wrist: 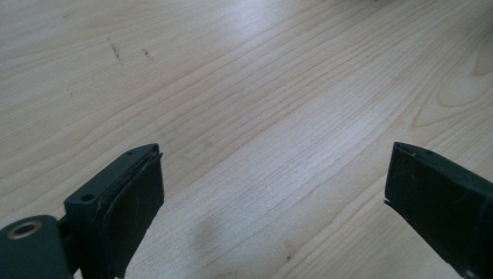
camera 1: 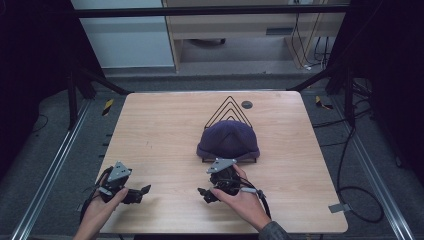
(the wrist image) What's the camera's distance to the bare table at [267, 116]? approximately 0.172 meters
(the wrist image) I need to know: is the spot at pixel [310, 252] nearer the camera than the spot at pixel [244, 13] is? yes
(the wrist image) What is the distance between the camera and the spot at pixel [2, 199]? approximately 0.150 meters
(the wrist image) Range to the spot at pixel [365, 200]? approximately 0.143 meters
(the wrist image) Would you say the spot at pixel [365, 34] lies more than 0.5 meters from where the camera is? no
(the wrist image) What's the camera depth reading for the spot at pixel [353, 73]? approximately 0.188 meters
